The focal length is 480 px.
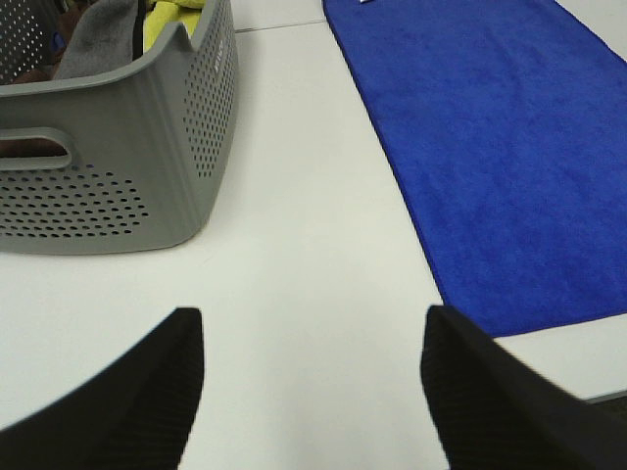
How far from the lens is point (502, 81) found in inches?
23.29

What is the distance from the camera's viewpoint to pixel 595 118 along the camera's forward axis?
21.29 inches

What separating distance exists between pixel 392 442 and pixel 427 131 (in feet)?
1.085

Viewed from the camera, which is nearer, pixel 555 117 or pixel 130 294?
pixel 130 294

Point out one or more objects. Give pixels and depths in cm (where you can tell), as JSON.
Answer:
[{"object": "grey cloth", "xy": [97, 33], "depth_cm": 69.8}, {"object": "yellow-green cloth", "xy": [168, 19]}]

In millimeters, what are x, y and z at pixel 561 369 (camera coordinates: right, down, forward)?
(188, 117, 367)

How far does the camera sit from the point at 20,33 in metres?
0.642

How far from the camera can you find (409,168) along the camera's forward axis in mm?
507

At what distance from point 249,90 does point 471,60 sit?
287mm

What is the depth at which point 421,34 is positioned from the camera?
0.667 metres

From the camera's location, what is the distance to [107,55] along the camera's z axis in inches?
26.24

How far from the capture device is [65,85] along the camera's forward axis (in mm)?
304

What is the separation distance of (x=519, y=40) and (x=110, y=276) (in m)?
0.579

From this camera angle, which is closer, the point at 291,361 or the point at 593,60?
the point at 291,361

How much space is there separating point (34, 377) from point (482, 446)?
396mm

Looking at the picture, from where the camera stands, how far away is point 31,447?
63 mm

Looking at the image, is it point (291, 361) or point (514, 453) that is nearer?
point (514, 453)

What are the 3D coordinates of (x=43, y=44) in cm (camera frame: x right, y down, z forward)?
(-37.8, -23.9, 68.9)
